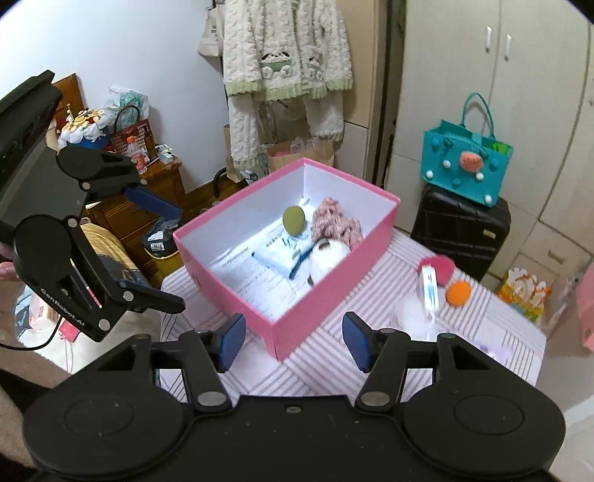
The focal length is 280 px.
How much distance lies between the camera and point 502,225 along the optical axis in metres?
0.72

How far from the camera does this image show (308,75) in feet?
2.92

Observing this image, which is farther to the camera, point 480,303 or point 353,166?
point 353,166

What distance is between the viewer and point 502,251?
94.9 cm

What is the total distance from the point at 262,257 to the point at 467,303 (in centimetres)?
34.6

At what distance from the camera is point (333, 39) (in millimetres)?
820

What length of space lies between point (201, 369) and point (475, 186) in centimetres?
93.8

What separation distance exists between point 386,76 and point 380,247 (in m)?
0.62

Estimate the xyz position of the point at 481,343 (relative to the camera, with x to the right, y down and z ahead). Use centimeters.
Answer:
(28.3, 12.9, 33.1)

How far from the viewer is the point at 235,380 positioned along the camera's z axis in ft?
1.04

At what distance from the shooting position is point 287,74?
2.724ft

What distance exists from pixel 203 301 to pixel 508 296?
1.18 metres

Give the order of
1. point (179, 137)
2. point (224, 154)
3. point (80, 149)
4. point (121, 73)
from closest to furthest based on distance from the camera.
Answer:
point (80, 149), point (121, 73), point (179, 137), point (224, 154)

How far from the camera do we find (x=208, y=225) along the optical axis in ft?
1.28

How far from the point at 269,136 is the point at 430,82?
97.0cm

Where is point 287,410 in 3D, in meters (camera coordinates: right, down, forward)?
(-0.001, 0.036, 0.058)

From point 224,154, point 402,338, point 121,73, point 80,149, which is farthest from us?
point 224,154

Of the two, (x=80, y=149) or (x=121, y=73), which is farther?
(x=121, y=73)

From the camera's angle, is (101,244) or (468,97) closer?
(468,97)

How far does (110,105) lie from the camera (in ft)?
2.88

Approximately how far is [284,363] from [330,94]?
1141mm

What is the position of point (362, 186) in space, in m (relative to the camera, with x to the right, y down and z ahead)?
(0.112, -0.115, 0.428)

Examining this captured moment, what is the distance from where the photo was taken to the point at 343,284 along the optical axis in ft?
1.19
